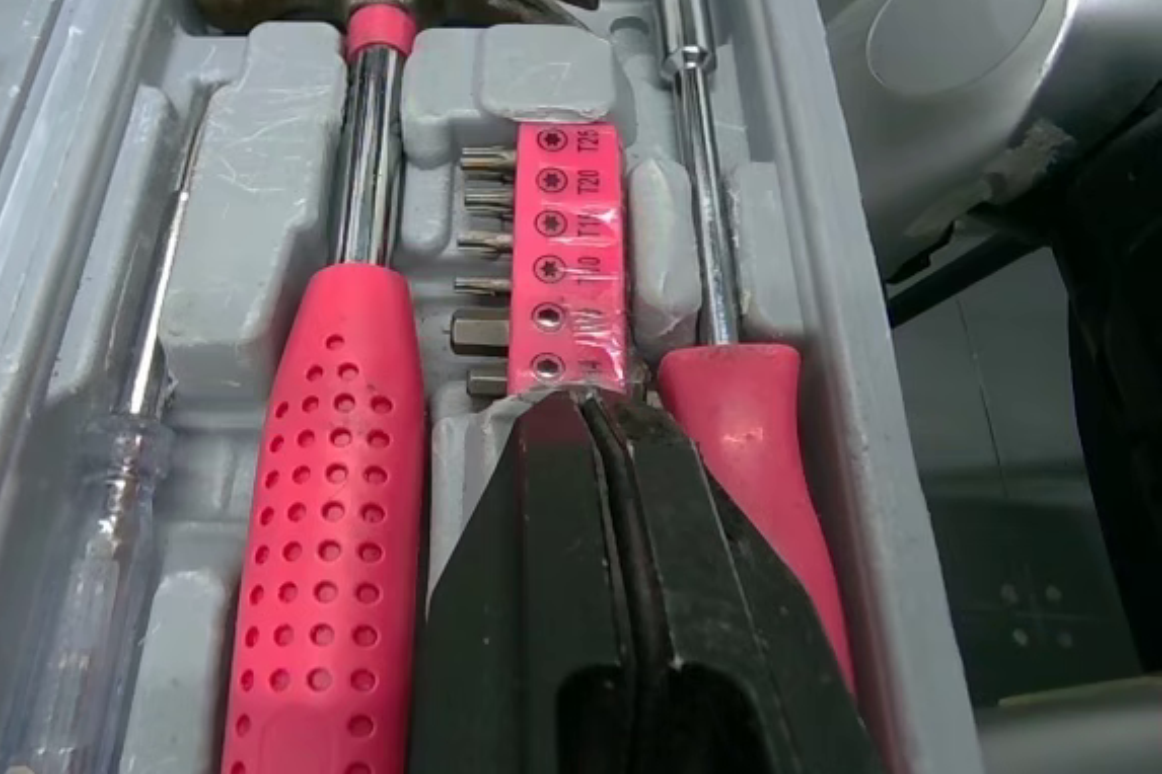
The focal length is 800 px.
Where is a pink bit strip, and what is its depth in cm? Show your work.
Location: (564, 254)
Edges: (512, 258), (625, 258)
Apparent size = 625 - 512 = 113 px
Actual size ≈ 1.6 cm
Distance = focal length * actual size / apparent size = 800 * 1.6 / 113 = 11.3 cm
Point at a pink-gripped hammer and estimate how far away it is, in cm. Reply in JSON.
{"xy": [353, 458], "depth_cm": 9.7}
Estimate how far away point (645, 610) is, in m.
0.060
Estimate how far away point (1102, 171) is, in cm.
23.2
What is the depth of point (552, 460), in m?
0.077
